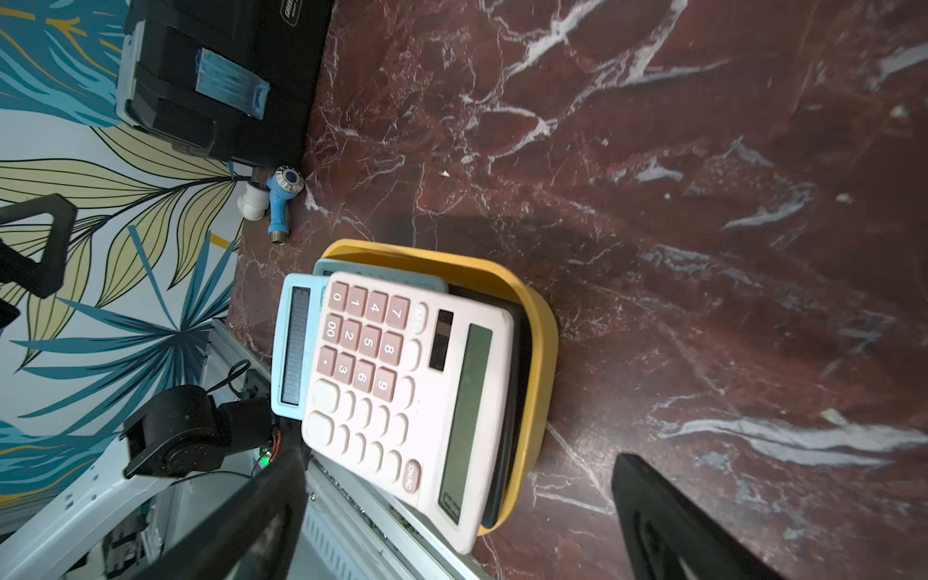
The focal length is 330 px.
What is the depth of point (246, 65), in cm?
40.1
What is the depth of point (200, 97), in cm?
37.7
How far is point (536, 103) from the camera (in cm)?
26.7
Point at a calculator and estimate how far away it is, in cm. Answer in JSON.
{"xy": [407, 391], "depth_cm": 19.7}
